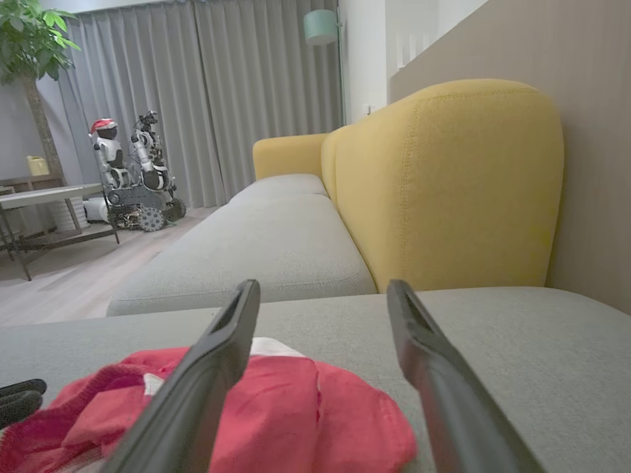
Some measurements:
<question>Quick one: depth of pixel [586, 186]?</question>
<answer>0.53 m</answer>
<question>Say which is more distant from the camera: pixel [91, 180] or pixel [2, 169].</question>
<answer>Pixel [91, 180]</answer>
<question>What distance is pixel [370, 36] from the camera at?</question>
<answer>2.05 m</answer>
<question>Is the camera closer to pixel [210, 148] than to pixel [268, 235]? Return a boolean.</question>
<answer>False</answer>
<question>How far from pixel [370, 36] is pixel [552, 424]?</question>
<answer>2.27 m</answer>
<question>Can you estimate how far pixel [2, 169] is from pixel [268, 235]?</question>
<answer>3.07 m</answer>
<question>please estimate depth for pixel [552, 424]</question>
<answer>0.22 m</answer>
